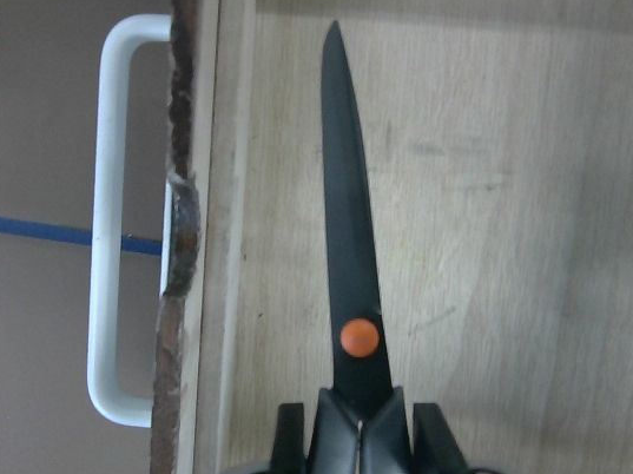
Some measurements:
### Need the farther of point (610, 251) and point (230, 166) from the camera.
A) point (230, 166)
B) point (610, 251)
B)

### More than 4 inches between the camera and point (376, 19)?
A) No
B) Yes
B)

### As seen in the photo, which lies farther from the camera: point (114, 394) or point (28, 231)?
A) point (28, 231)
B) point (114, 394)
A)

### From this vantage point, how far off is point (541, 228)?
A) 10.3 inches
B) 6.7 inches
A)

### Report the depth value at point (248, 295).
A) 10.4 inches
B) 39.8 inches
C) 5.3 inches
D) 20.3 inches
A)

